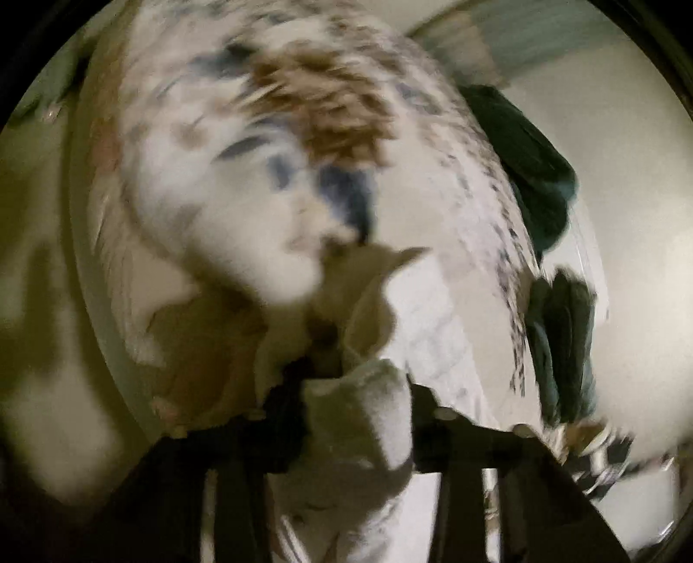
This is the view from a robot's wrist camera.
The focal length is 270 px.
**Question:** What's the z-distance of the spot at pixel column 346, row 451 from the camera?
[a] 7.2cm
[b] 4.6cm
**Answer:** [a] 7.2cm

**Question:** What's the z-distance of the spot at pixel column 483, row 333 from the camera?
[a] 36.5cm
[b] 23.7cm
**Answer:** [b] 23.7cm

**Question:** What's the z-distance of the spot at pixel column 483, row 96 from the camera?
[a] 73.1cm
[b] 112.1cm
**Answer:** [b] 112.1cm

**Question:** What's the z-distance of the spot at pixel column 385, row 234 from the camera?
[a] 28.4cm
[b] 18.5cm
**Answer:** [b] 18.5cm

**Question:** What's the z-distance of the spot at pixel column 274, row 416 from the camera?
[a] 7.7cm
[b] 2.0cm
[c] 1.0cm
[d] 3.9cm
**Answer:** [a] 7.7cm

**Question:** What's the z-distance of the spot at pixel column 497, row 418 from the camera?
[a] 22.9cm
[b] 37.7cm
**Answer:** [a] 22.9cm

